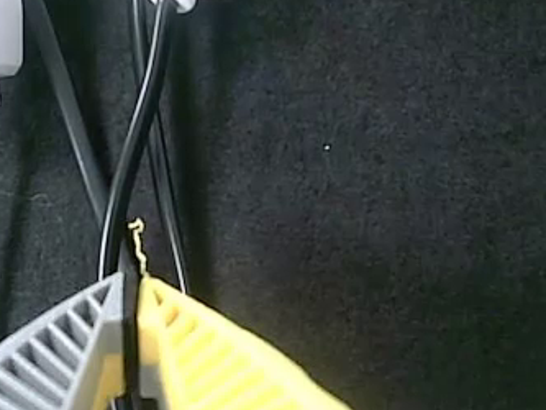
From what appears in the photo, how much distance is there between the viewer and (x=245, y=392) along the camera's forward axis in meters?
0.10

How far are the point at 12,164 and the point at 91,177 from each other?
22 mm

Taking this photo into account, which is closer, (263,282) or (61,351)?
(61,351)

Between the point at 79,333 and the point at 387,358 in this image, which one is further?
the point at 387,358

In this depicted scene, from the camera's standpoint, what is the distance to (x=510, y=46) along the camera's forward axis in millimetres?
150

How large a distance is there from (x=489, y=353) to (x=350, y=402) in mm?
26

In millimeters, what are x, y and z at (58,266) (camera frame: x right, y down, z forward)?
(-46, 14, 158)

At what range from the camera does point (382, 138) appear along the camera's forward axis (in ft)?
0.49

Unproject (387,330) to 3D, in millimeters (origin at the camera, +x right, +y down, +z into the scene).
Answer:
(21, 23, 144)

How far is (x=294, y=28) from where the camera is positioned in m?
0.16

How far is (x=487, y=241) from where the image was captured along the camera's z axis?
14.4cm

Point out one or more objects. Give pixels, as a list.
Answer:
- thin black cable (125, 181)

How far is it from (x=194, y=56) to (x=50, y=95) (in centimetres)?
3.5

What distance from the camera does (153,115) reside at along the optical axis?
153 millimetres

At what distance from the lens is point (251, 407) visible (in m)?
0.10

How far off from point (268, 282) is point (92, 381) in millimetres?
51

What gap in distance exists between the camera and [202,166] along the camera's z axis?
15.7 cm
